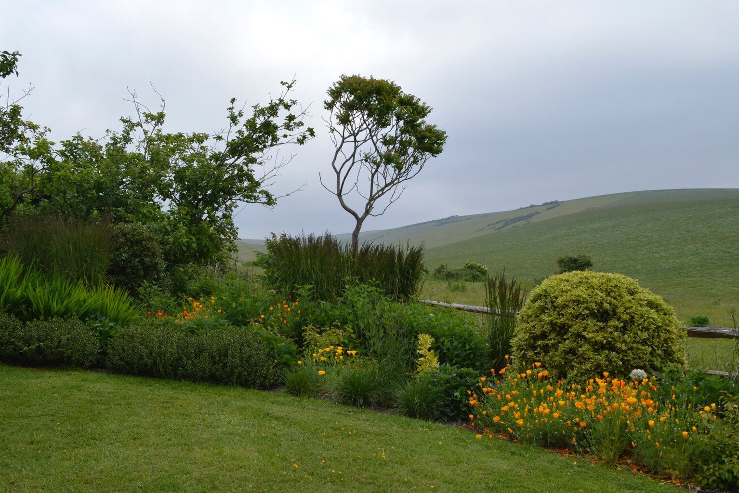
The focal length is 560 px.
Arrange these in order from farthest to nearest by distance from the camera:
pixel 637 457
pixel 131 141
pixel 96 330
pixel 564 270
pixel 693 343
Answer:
pixel 564 270, pixel 131 141, pixel 693 343, pixel 96 330, pixel 637 457

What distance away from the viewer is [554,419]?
15.3 ft

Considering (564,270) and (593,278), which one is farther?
(564,270)

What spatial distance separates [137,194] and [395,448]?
446 inches

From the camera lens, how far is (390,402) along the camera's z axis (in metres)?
5.74

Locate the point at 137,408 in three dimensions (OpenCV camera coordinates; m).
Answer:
(-2.08, 1.46, 5.00)

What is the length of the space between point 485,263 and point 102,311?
45.9 metres

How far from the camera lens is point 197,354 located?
245 inches

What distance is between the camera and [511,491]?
3707mm

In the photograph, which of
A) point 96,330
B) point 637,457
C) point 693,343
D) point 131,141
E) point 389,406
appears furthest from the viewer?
point 131,141

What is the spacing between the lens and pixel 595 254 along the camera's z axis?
46732mm

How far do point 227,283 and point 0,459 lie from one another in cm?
513

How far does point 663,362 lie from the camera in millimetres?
5795

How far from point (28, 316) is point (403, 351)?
189 inches

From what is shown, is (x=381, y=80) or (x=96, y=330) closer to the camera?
(x=96, y=330)

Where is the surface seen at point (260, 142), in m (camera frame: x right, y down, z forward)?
(-3.46, -3.31, 17.96)

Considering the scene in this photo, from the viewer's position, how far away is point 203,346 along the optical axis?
6253mm

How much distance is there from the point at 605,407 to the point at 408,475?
1877 millimetres

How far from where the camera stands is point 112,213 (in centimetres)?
1176

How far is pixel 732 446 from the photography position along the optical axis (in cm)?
391

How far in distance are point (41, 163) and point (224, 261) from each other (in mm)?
4965

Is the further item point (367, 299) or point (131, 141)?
point (131, 141)

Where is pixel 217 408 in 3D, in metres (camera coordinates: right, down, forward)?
(-1.40, 1.50, 5.15)
